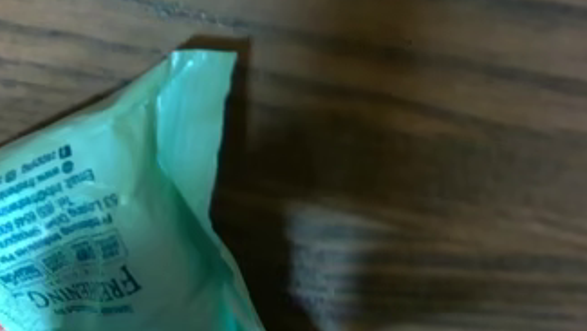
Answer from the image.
The range from the camera to the surface at (29,114) is 9.0 cm.
The surface at (143,246) has a depth from the camera of 8.6 cm.
The camera is separated from the surface at (569,163) by 9.2 cm.
Relative to the camera, the surface at (336,236) sits at a depth of 9.8 cm.
In this image, the depth of the surface at (87,163) is roughly 8.3 cm.
